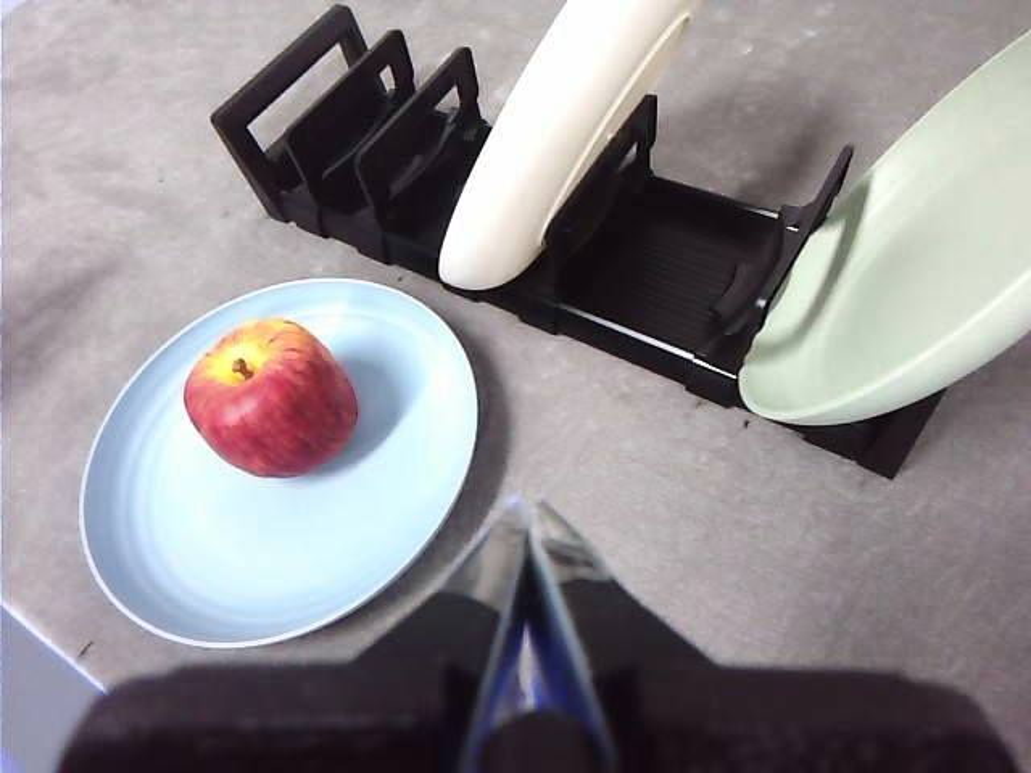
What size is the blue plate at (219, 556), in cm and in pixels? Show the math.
True size ≈ 19.7 cm
Edges: (105, 592), (451, 333)
Apparent size = √((451 - 105)² + (592 - 333)²) = 432 px
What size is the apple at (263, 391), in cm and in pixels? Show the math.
True size ≈ 7.3 cm
Edges: (216, 344), (330, 458)
Apparent size = √((330 - 216)² + (458 - 344)²) = 161 px
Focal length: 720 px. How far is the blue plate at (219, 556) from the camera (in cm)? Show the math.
Depth = focal length · true size / apparent size = 720 · 19.7 / 432 = 32.8 cm
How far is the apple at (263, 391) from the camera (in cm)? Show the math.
Depth = focal length · true size / apparent size = 720 · 7.3 / 161 = 32.6 cm
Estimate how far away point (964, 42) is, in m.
0.468
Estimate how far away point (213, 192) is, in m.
0.495
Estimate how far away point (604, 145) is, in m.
0.347
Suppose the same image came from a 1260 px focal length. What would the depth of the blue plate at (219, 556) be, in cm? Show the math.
Depth = focal length · true size / apparent size = 1260 · 19.7 / 432 = 57.5 cm
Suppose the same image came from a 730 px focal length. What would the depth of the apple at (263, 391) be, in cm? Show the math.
Depth = focal length · true size / apparent size = 730 · 7.3 / 161 = 33.1 cm
